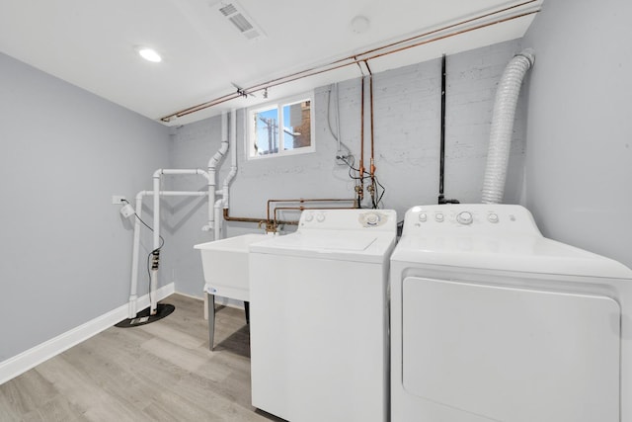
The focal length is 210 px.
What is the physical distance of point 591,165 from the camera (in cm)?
89

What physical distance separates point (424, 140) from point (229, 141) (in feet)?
7.02

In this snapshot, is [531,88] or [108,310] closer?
[531,88]

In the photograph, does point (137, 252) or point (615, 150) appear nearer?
point (615, 150)

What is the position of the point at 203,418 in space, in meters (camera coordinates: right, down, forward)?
(-0.65, 1.19, 1.21)

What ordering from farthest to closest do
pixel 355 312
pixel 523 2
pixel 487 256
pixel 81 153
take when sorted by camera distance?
pixel 81 153 → pixel 523 2 → pixel 355 312 → pixel 487 256

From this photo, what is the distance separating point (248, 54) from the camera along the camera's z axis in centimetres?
164

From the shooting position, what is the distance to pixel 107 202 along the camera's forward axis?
224cm

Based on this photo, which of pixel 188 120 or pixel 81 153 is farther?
pixel 188 120

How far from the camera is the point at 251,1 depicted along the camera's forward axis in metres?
1.21

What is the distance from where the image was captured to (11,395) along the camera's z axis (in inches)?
54.4

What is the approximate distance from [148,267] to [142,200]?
853 millimetres

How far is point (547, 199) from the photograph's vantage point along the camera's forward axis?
1193 millimetres

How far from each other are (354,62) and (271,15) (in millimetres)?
705

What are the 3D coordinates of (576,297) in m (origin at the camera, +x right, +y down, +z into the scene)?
(0.83, 0.28, 0.67)

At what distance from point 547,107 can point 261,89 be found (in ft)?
7.06

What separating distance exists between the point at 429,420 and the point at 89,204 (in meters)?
3.14

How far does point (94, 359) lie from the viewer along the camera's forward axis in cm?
171

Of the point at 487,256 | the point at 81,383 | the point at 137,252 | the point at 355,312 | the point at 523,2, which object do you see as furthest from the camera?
the point at 137,252

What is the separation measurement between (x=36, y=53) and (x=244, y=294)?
2.41m

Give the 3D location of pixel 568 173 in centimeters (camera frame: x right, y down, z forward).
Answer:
(123, -18, 102)

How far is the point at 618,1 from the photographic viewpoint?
2.45 ft

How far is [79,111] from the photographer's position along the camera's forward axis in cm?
202
